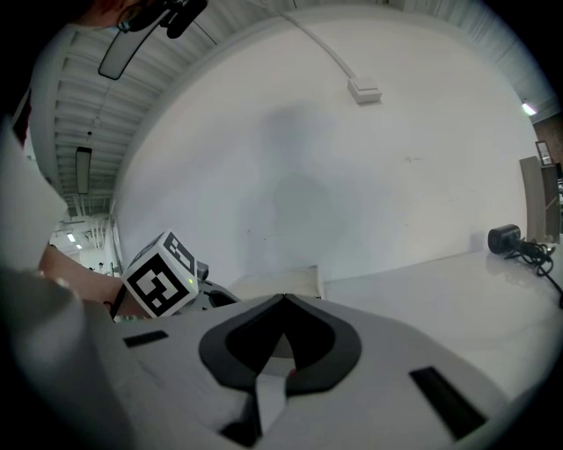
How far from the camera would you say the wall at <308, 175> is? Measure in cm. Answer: 38.9 centimetres
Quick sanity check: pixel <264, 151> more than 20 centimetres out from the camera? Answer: yes
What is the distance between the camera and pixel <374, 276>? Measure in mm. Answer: 344 millimetres
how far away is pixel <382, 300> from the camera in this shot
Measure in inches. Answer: 10.3 inches
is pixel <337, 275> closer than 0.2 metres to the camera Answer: no
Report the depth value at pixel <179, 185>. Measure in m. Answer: 0.588 metres
